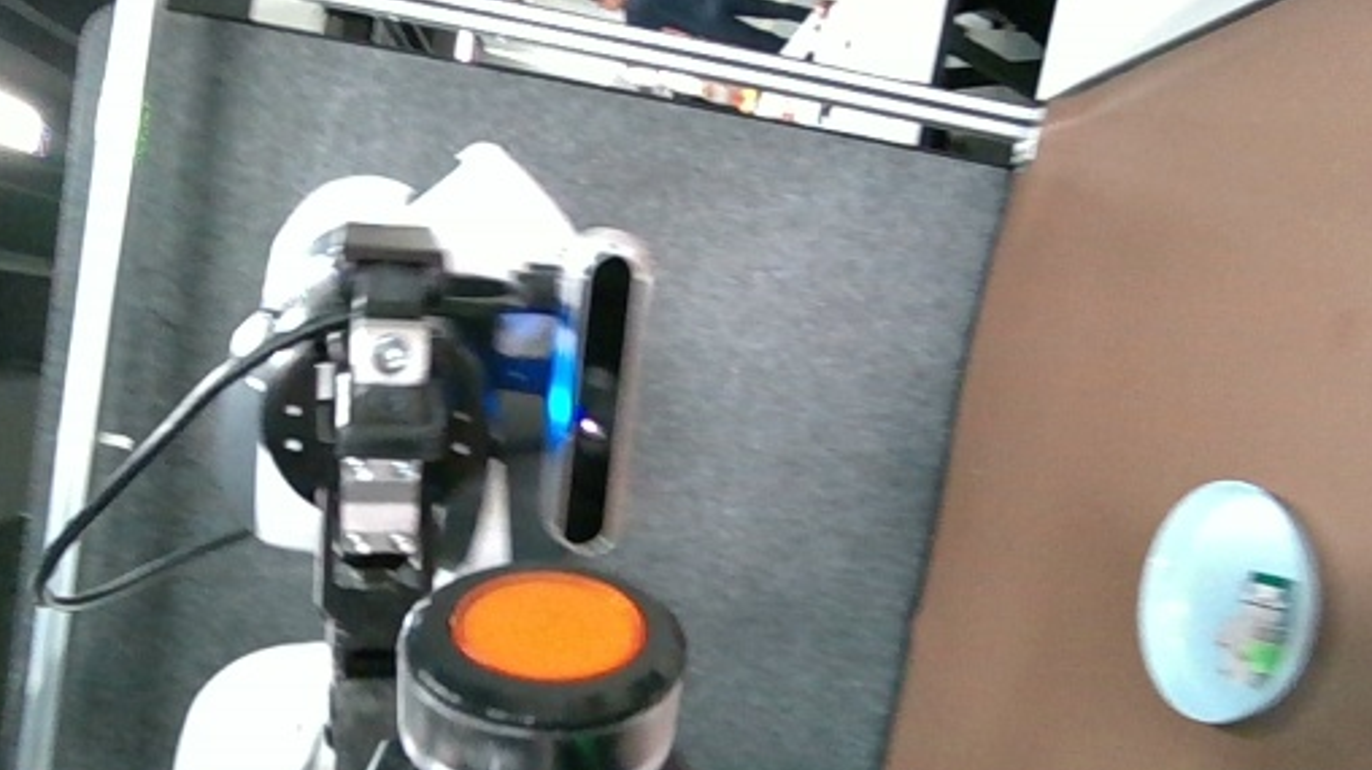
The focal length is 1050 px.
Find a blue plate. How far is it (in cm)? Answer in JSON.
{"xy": [1232, 576], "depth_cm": 78.0}
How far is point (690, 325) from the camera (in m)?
1.48
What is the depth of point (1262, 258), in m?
0.85
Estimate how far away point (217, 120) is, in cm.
146.2
